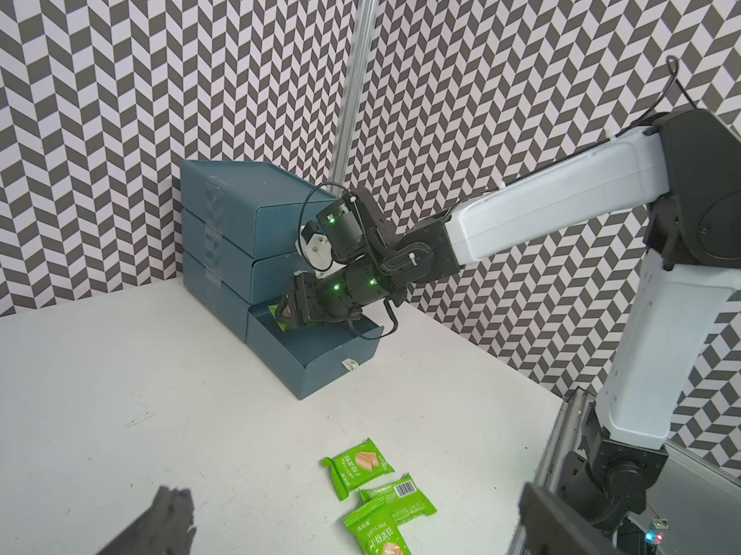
**How far past the fingertips, in the pointing direction, is the bright green packet near 352,469, in centimetres? Roughly is fine.**
That'd be 23cm.

**Tell the distance of the fingers tips to the green cookie packet near 407,500. (in centimetres) Roughly is fine.**
37cm, roughly.

**Is the bright green packet near 352,469 leftward or rightward of the gripper?**
My answer: right.

